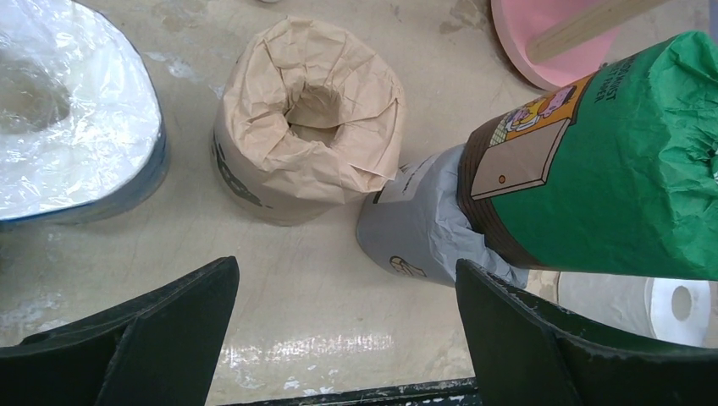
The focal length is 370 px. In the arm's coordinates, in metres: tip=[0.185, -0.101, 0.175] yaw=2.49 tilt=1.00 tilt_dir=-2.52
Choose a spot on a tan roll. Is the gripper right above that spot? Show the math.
Tan roll: pixel (306, 117)
Where the gripper would land: (269, 252)
Error right in the picture ≈ 0.006 m
Error up in the picture ≈ 0.089 m
Picture right, in the arm's axes = (cos(yaw), sin(yaw)) = (cos(2.49), sin(2.49)) = (-0.795, 0.606)
Picture up, in the arm's axes = (-sin(yaw), cos(yaw)) = (-0.606, -0.795)
Move = error right × picture right + error up × picture up = 0.006 × (-0.795, 0.606) + 0.089 × (-0.606, -0.795) = (-0.059, -0.067) m
New position = tip + move = (0.185, -0.101) + (-0.059, -0.067) = (0.126, -0.168) m
Length of the move = √((-0.059)² + (-0.067)²) = 0.089 m
Lined up (within 0.02 m)? 0.089 ≥ 0.02, so no
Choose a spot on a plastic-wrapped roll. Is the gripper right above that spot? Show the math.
Plastic-wrapped roll: pixel (67, 111)
Where the gripper would land: (269, 252)
Error right in the picture ≈ -0.114 m
Error up in the picture ≈ 0.069 m
Picture right, in the arm's axes = (cos(yaw), sin(yaw)) = (cos(2.49), sin(2.49)) = (-0.795, 0.606)
Picture up, in the arm's axes = (-sin(yaw), cos(yaw)) = (-0.606, -0.795)
Move = error right × picture right + error up × picture up = -0.114 × (-0.795, 0.606) + 0.069 × (-0.606, -0.795) = (0.049, -0.124) m
New position = tip + move = (0.185, -0.101) + (0.049, -0.124) = (0.234, -0.225) m
Length of the move = √(0.049² + (-0.124)²) = 0.133 m
Lined up (within 0.02 m)? 0.133 ≥ 0.02, so no
